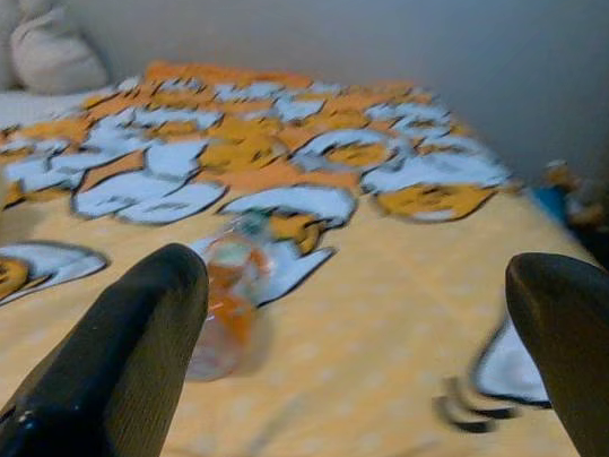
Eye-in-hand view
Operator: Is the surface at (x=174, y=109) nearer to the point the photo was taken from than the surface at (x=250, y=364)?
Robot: no
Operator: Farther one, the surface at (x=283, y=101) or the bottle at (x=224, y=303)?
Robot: the surface at (x=283, y=101)
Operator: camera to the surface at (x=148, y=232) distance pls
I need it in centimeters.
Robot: 44.3 cm
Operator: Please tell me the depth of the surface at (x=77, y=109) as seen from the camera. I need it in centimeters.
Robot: 100.0 cm
